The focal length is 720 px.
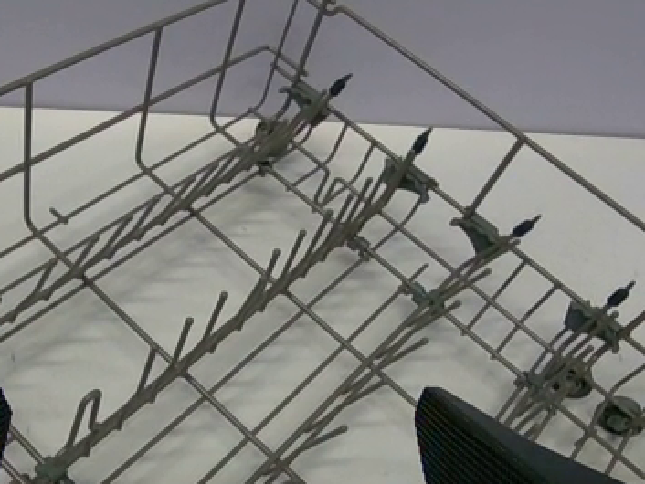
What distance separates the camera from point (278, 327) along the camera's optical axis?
535 millimetres

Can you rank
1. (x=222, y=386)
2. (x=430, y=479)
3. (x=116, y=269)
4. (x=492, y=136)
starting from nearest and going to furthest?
(x=430, y=479) < (x=222, y=386) < (x=116, y=269) < (x=492, y=136)

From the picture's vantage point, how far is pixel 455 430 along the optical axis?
0.12m

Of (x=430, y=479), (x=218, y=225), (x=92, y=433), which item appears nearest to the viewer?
(x=430, y=479)

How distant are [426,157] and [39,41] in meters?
0.39

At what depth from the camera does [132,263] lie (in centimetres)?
53.6

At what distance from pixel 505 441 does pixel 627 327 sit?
49.3cm

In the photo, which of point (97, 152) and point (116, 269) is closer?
point (116, 269)

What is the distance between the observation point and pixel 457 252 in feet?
2.21

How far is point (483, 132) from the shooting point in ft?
2.67

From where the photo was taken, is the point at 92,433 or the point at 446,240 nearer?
the point at 92,433

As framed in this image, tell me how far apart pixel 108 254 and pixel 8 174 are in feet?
0.30

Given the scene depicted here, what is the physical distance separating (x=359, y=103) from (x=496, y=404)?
0.33 metres

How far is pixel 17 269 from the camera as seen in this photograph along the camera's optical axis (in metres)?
0.50

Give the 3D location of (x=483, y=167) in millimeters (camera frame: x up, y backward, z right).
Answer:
(75, -775, 164)

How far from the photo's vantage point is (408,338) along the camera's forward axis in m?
0.56

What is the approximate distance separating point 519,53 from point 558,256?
8.06 inches

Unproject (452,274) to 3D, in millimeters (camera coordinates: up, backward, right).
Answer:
(-29, -611, 106)

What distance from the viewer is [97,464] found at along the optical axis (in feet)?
1.37

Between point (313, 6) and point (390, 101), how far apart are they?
6.80 inches

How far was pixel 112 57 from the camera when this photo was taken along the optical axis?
611mm

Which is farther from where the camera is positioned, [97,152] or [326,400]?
[97,152]

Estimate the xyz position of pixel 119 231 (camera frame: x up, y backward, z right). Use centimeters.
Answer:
(0.8, -51.1, -14.8)
